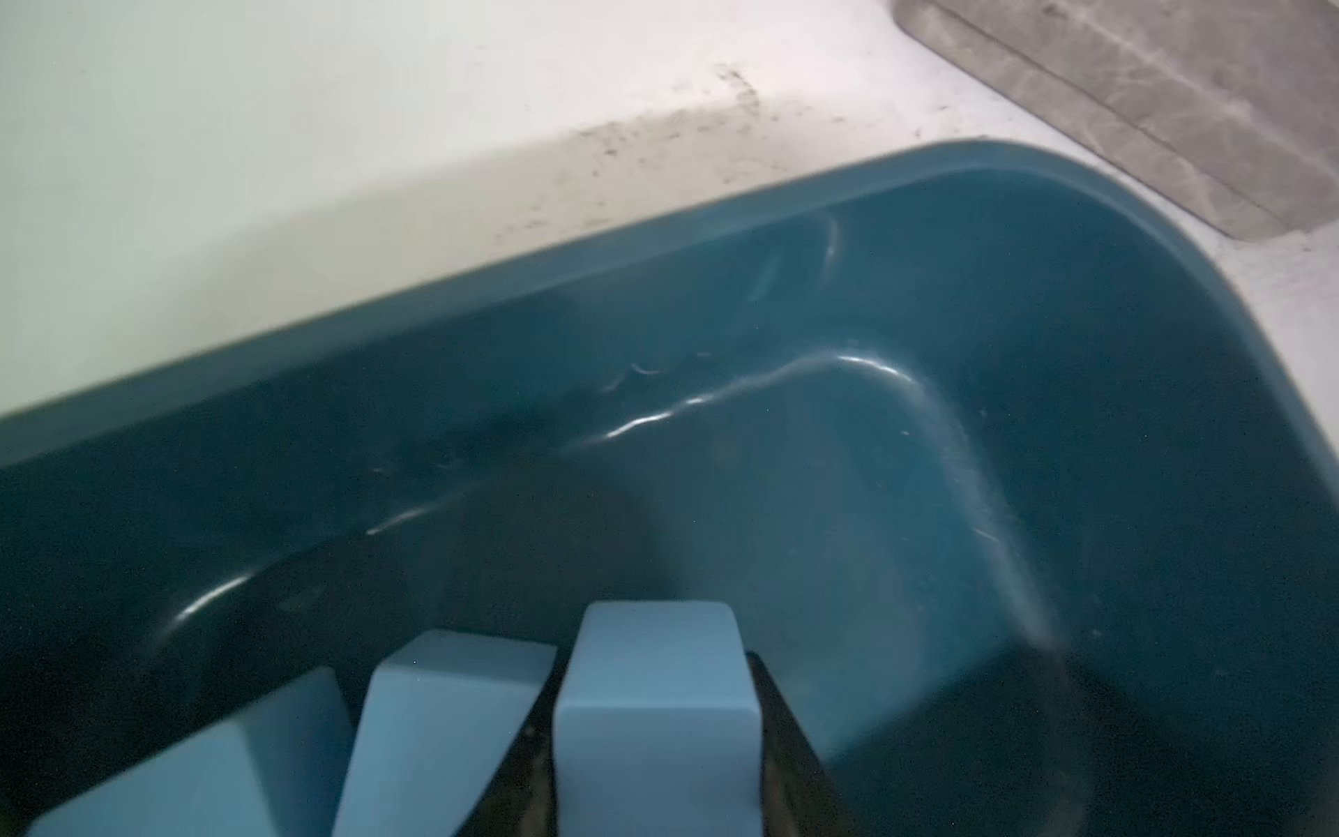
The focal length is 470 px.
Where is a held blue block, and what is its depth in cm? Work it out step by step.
Location: (656, 715)
Edge pixels: (553, 719), (762, 719)
Size in the image = 762 - 553 = 209 px
Actual size ≈ 3.1 cm
Distance = focal length * actual size / size in the image = 470 * 3.1 / 209 = 7.0 cm
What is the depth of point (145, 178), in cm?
12.2
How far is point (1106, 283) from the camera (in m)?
0.09
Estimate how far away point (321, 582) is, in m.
0.11
